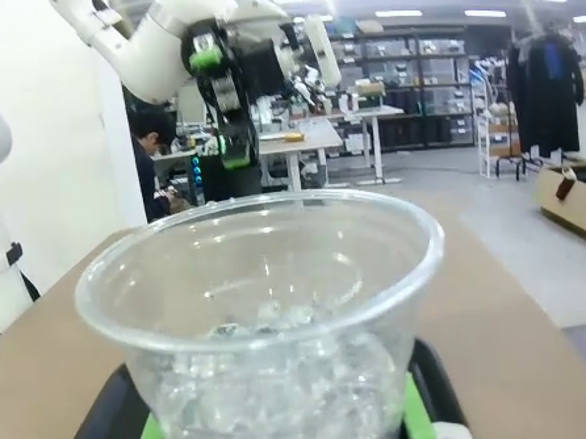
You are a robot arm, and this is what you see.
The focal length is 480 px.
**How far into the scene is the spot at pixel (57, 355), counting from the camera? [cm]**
41.6

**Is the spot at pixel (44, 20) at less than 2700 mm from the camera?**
Yes.

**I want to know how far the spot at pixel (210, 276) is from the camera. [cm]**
16.2

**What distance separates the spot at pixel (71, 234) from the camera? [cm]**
175.0

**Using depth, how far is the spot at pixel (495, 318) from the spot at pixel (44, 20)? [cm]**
179.3

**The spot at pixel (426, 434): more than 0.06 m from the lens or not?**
Yes.

